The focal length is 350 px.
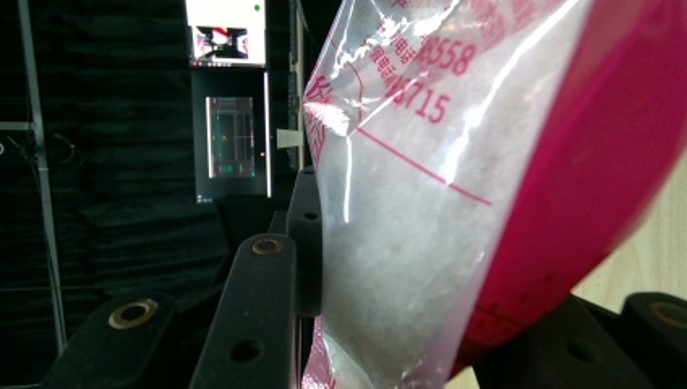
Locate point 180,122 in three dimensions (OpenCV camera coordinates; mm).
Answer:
(-817, -362, 1761)

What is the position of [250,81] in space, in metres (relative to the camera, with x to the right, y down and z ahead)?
(-0.404, -0.489, 1.523)

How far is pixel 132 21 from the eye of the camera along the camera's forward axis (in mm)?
1664

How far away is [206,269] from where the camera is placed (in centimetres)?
186.3

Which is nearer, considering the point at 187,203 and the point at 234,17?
the point at 234,17

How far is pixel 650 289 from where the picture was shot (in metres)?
0.19

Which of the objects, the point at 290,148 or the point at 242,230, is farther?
the point at 242,230

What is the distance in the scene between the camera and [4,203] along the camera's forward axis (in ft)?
5.54

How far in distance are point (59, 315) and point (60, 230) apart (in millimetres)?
442

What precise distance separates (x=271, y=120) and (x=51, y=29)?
44.65 inches

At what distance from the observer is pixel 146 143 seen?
5.758ft

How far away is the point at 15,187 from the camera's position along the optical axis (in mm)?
1689

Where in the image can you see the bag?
(454, 162)

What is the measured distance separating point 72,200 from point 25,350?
2.680ft

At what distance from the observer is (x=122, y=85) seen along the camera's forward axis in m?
1.70

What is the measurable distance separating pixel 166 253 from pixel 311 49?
4.367ft

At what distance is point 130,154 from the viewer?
175.2cm

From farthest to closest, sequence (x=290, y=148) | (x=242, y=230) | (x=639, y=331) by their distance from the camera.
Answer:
(x=242, y=230) → (x=290, y=148) → (x=639, y=331)
